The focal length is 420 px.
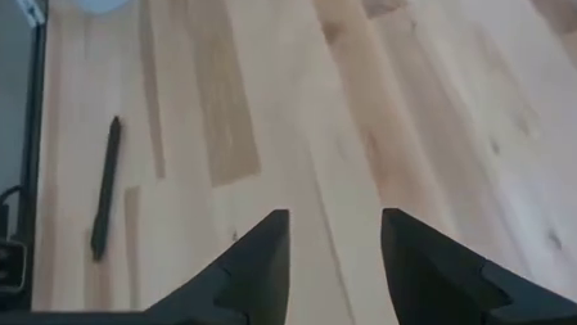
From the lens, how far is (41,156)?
1.444 ft

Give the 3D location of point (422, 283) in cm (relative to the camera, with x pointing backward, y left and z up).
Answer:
(-8.0, -2.6, -2.3)

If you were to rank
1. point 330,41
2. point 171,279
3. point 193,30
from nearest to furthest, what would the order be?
point 171,279 → point 330,41 → point 193,30

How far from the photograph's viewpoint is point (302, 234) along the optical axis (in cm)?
32.9

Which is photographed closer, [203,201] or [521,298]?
[521,298]

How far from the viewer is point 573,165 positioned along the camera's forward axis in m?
0.292

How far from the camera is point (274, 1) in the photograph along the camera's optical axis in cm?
42.9

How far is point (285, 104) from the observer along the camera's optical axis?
378 mm

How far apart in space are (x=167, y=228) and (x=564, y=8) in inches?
15.13

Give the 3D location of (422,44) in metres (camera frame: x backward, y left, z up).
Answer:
(-0.362, -0.118, 0.104)

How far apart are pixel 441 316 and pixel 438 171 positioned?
0.858 feet

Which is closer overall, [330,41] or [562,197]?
[562,197]

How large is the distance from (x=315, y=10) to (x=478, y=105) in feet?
0.602

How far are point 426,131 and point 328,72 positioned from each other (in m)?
0.105

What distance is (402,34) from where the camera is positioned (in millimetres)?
371

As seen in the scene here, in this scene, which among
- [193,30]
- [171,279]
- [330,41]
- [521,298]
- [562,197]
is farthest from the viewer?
[193,30]

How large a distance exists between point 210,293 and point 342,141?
0.293m

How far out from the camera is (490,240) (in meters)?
0.289

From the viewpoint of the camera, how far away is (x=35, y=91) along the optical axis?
481 millimetres

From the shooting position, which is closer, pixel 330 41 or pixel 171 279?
pixel 171 279

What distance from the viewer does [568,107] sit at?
1.006 feet

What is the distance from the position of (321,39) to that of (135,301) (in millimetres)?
285

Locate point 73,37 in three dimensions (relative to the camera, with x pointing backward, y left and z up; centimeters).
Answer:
(-49.8, 25.9, 15.0)
